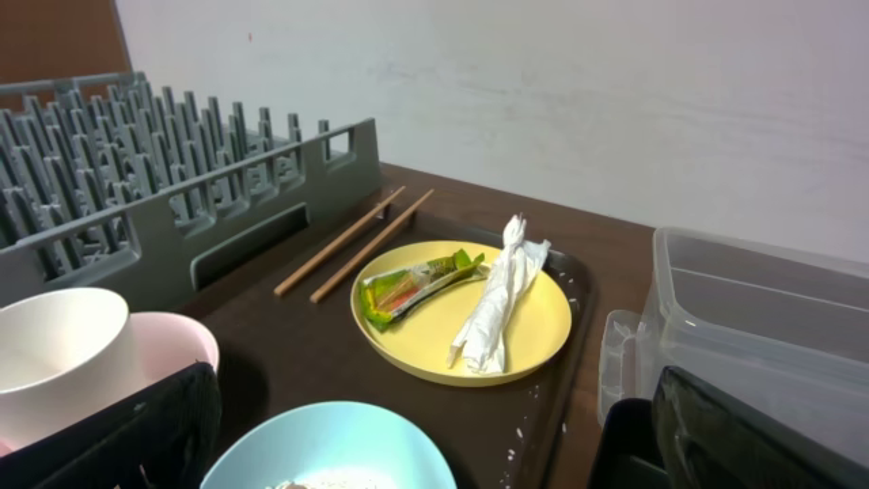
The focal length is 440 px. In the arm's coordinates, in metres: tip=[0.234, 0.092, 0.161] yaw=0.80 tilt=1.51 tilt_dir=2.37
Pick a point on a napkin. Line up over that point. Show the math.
Napkin: pixel (496, 306)
Where the gripper would land: below the picture
Gap right in the picture: about 0.053 m
Gap up in the picture: about 0.214 m
Picture right, in the arm's axes = (cos(yaw), sin(yaw)) = (cos(0.80), sin(0.80)) = (0.697, 0.717)
Picture up, in the arm's axes = (-sin(yaw), cos(yaw)) = (-0.717, 0.697)
Move = gap right * picture right + gap up * picture up = 0.053 * (0.697, 0.717) + 0.214 * (-0.717, 0.697) = (-0.116, 0.187) m
New position = tip + move = (0.234, 0.092) + (-0.116, 0.187) = (0.118, 0.279) m
Length of the move = sqrt((-0.116)^2 + 0.187^2) = 0.220 m
Lined up before moving (within 0.02 m)? 0.220 >= 0.02, so no
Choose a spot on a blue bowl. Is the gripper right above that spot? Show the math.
Blue bowl: pixel (340, 448)
Where the gripper would land: below the picture
Gap right in the picture: about -0.047 m
Gap up in the picture: about 0.091 m
Picture right, in the arm's axes = (cos(yaw), sin(yaw)) = (cos(0.80), sin(0.80)) = (0.697, 0.717)
Picture up, in the arm's axes = (-sin(yaw), cos(yaw)) = (-0.717, 0.697)
Move = gap right * picture right + gap up * picture up = -0.047 * (0.697, 0.717) + 0.091 * (-0.717, 0.697) = (-0.098, 0.030) m
New position = tip + move = (0.234, 0.092) + (-0.098, 0.030) = (0.136, 0.122) m
Length of the move = sqrt((-0.098)^2 + 0.030^2) = 0.102 m
Lined up (within 0.02 m)? 0.102 >= 0.02, so no
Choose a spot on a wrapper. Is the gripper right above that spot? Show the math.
Wrapper: pixel (413, 284)
Where the gripper would land: below the picture
Gap right in the picture: about -0.015 m
Gap up in the picture: about 0.259 m
Picture right, in the arm's axes = (cos(yaw), sin(yaw)) = (cos(0.80), sin(0.80)) = (0.697, 0.717)
Picture up, in the arm's axes = (-sin(yaw), cos(yaw)) = (-0.717, 0.697)
Move = gap right * picture right + gap up * picture up = -0.015 * (0.697, 0.717) + 0.259 * (-0.717, 0.697) = (-0.196, 0.170) m
New position = tip + move = (0.234, 0.092) + (-0.196, 0.170) = (0.038, 0.262) m
Length of the move = sqrt((-0.196)^2 + 0.170^2) = 0.259 m
Lined up (within 0.02 m)? 0.259 >= 0.02, so no
